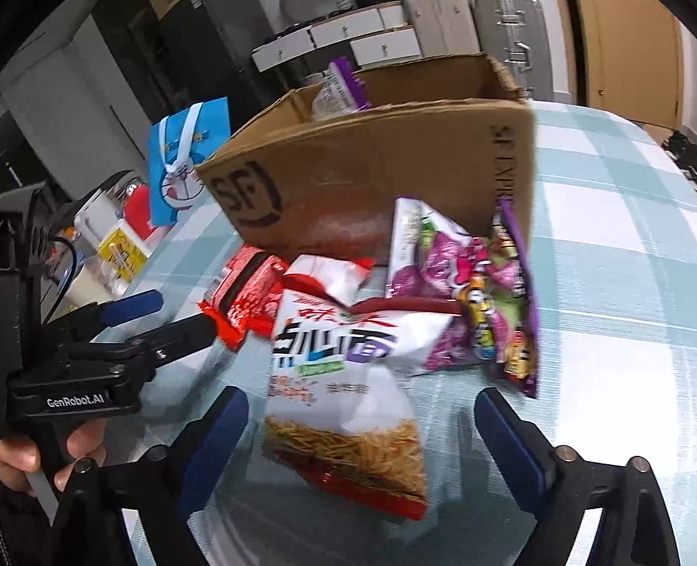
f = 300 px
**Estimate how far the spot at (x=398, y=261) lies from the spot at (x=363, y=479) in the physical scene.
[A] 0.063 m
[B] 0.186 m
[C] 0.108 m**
C

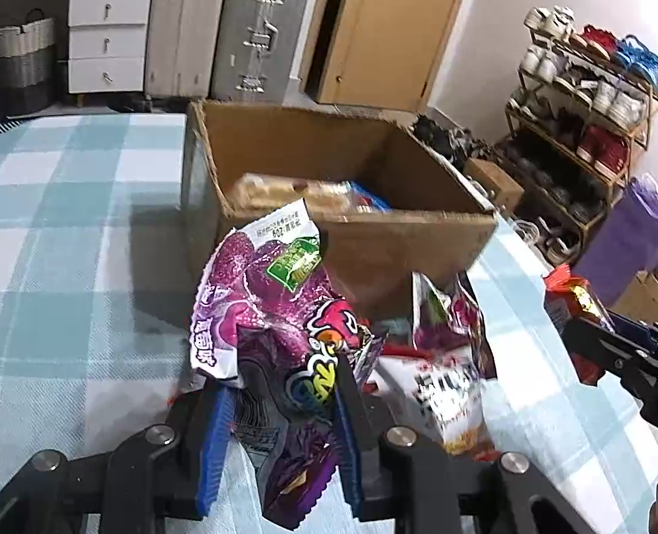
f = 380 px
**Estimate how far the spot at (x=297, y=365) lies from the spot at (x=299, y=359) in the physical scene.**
0.002 m

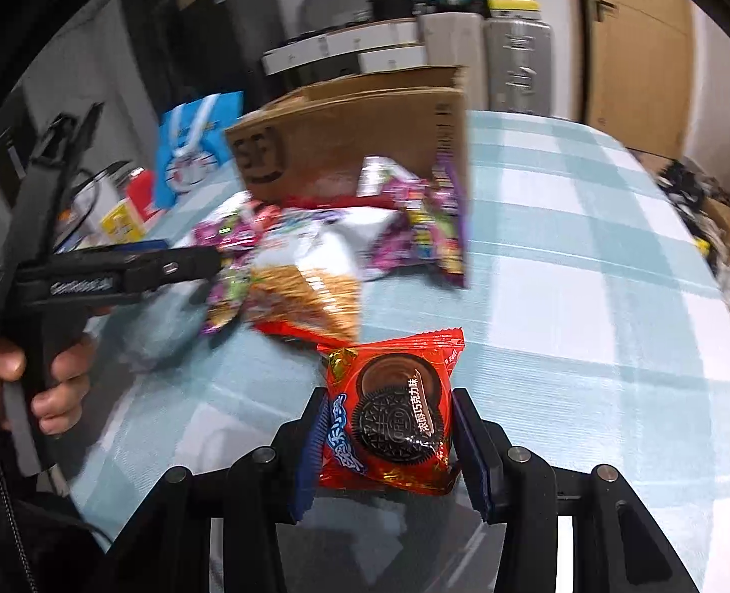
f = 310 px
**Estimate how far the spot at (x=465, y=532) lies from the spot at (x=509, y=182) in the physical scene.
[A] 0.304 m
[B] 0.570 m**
A

